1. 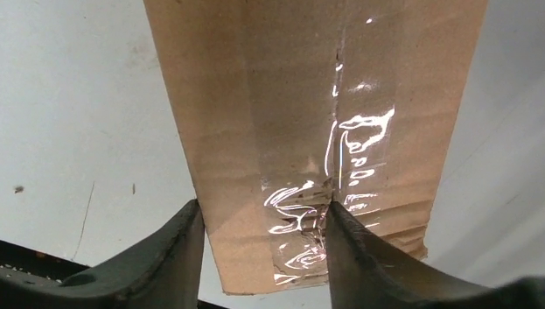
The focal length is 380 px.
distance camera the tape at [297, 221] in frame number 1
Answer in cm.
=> approximately 14.8 centimetres
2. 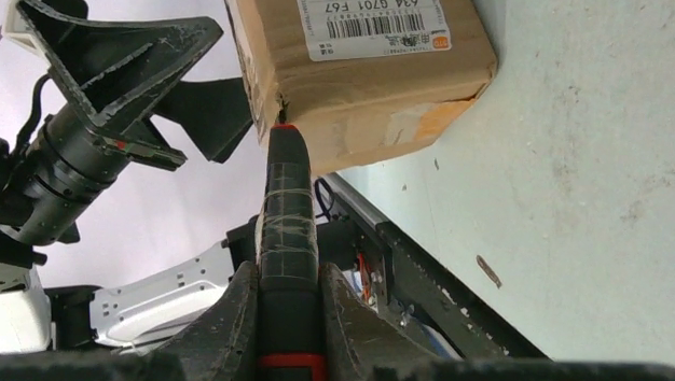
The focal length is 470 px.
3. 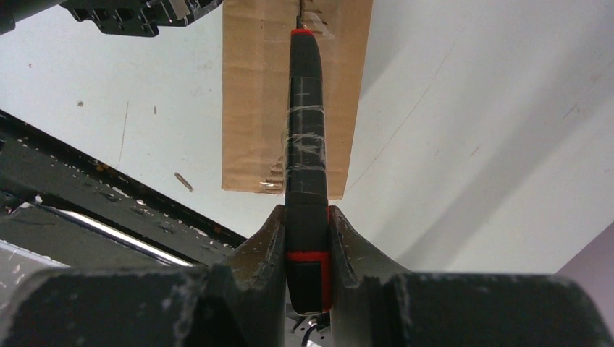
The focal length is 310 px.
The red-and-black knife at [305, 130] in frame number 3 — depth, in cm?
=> approximately 13.6 centimetres
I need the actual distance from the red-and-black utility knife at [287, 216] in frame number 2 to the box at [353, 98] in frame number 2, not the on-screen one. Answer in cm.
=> approximately 11.1 centimetres
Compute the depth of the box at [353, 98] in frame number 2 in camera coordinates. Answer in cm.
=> approximately 22.6 centimetres
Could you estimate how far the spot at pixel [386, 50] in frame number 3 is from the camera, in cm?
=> approximately 33.9 centimetres
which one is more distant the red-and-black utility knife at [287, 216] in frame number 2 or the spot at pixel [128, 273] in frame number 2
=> the spot at pixel [128, 273] in frame number 2
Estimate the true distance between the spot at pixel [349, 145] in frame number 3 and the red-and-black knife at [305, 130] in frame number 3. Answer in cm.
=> approximately 10.7 centimetres
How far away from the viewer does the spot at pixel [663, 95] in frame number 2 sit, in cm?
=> approximately 17.2 centimetres
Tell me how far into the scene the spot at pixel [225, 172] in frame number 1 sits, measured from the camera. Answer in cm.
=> approximately 13.0 centimetres
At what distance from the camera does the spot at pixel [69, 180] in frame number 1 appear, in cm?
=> approximately 24.2 centimetres
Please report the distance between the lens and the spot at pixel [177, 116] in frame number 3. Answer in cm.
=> approximately 32.7 centimetres
